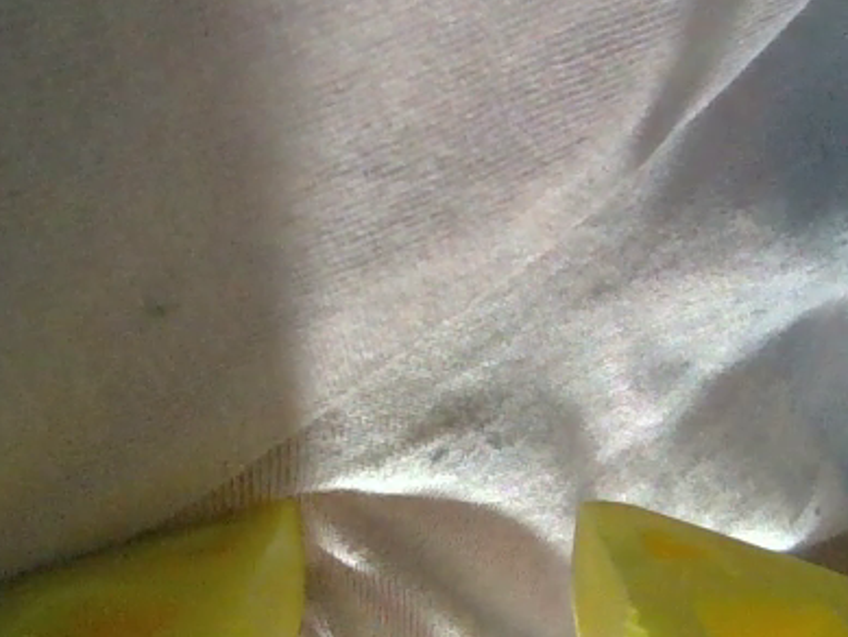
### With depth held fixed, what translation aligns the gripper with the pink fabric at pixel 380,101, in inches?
0 left; 2 up

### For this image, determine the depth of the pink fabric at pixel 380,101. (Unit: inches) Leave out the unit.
3

